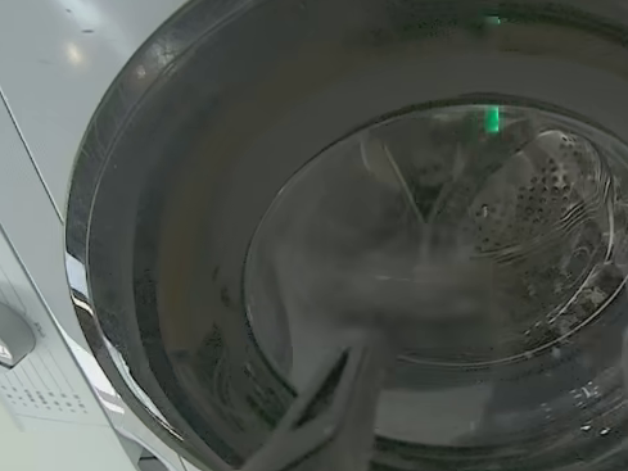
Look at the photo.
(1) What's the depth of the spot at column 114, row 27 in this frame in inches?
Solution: about 14.9 in
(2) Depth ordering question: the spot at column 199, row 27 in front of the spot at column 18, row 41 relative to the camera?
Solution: yes
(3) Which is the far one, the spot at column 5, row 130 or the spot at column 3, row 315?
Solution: the spot at column 3, row 315
